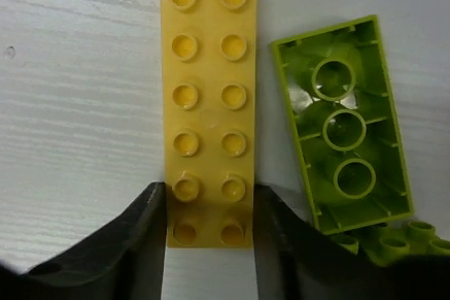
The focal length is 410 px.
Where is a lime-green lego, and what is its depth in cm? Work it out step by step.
Location: (333, 68)
Edge pixels: (323, 29), (370, 225)
Size in pixels = √((370 − 323)² + (225 − 29)²) = 202 px
Actual size ≈ 6.4 cm
Distance = focal length × actual size / size in pixels = 410 × 6.4 / 202 = 13.0 cm
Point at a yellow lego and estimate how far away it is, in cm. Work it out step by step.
Location: (207, 6)
Edge pixels: (164, 109), (253, 109)
Size in pixels = 253 − 164 = 89 px
Actual size ≈ 3.0 cm
Distance = focal length × actual size / size in pixels = 410 × 3.0 / 89 = 13.8 cm
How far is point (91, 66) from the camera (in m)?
0.145
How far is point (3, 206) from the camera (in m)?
0.156
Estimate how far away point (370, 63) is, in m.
0.130
